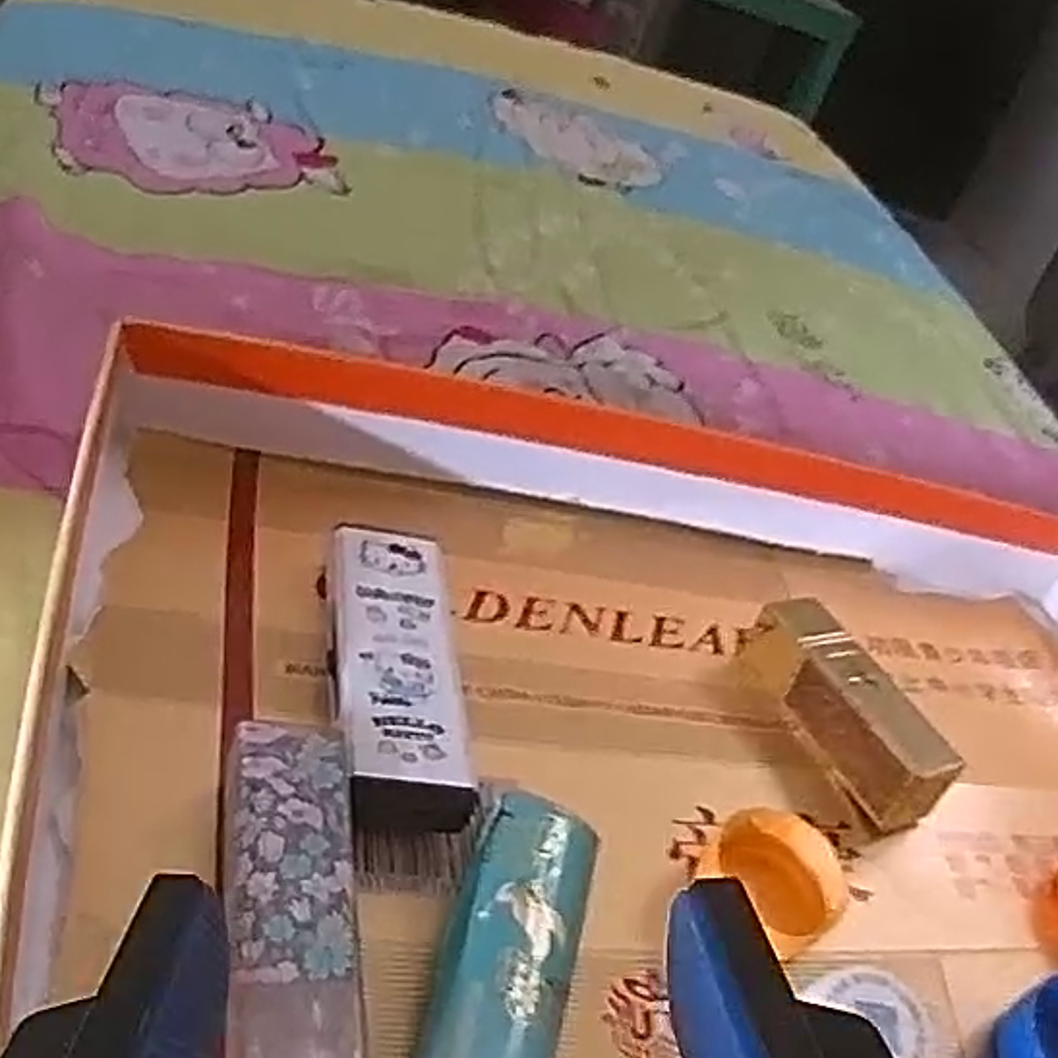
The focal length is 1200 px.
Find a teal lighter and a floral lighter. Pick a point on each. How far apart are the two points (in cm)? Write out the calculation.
Teal lighter: pixel (490, 1012), depth: about 18.5 cm
Floral lighter: pixel (291, 937), depth: about 17.7 cm
Difference across the image: about 3.4 cm
Depth difference = 18.5 - 17.7 = 0.8 cm
Total distance = sqrt(difference across the image^2 + depth difference^2) = sqrt(3.4^2 + 0.8^2) = 3.5 cm
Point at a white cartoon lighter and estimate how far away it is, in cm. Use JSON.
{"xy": [401, 674], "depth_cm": 23.2}
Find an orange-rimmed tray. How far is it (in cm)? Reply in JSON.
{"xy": [592, 411], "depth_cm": 29.8}
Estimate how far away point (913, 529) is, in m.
0.332
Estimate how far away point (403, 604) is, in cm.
24.9
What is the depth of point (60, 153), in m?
0.390
